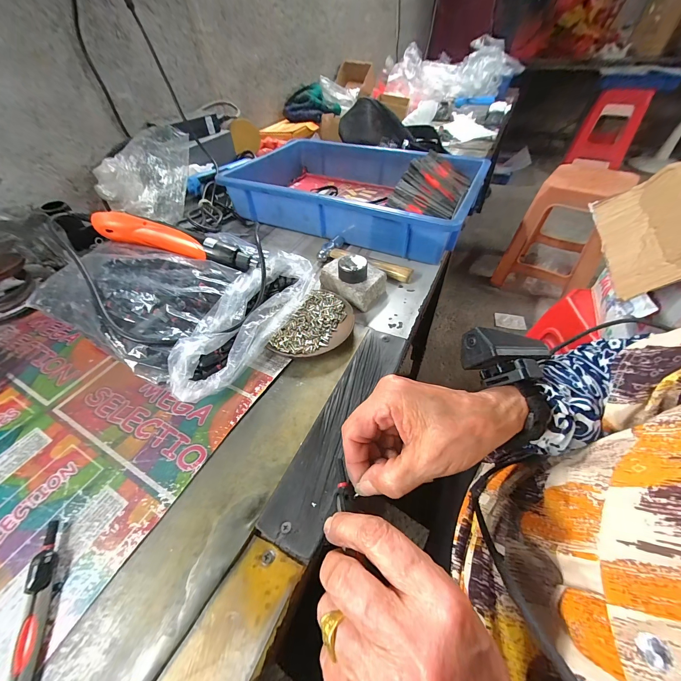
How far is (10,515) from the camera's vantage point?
0.23 m

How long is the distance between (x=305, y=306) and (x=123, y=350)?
0.644ft

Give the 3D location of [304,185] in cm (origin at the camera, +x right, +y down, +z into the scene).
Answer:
(-8.7, -36.9, 69.7)

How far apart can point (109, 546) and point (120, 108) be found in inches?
27.24

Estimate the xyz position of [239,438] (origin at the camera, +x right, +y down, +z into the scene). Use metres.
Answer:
(-0.093, 0.091, 0.270)

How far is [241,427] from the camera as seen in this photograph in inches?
10.91

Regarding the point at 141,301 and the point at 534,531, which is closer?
the point at 534,531

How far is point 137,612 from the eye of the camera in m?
0.19

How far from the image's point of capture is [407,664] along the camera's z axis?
4.55 inches

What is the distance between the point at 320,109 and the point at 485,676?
114.6 centimetres

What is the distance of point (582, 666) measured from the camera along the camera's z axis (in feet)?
0.55

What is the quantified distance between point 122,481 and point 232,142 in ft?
2.39

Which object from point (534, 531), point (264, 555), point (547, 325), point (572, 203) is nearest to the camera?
point (264, 555)

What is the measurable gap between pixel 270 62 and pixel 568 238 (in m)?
1.95

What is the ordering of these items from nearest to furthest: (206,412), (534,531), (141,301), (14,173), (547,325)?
1. (534,531)
2. (206,412)
3. (141,301)
4. (14,173)
5. (547,325)

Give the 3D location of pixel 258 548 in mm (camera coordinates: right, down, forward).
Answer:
(-59, 152, 213)

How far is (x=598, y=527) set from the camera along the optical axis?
18.2 centimetres

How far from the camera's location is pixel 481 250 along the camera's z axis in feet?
5.59

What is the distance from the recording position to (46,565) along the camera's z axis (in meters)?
0.20

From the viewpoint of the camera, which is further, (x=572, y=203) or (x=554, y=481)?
(x=572, y=203)

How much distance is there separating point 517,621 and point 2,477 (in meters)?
0.45

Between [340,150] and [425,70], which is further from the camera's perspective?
[425,70]

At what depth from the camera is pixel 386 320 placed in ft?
1.24
